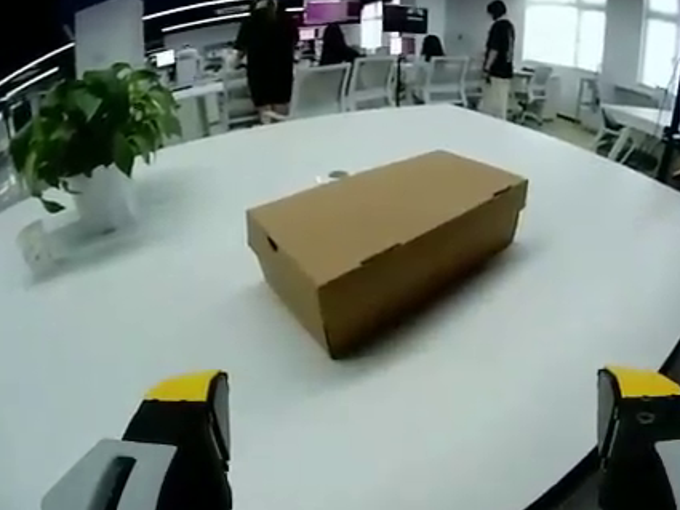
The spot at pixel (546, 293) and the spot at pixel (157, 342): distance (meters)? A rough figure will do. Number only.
0.43
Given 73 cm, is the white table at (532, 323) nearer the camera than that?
yes
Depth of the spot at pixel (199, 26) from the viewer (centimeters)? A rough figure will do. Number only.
517
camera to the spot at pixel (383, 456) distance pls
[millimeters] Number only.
215
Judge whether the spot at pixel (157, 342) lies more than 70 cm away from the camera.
no
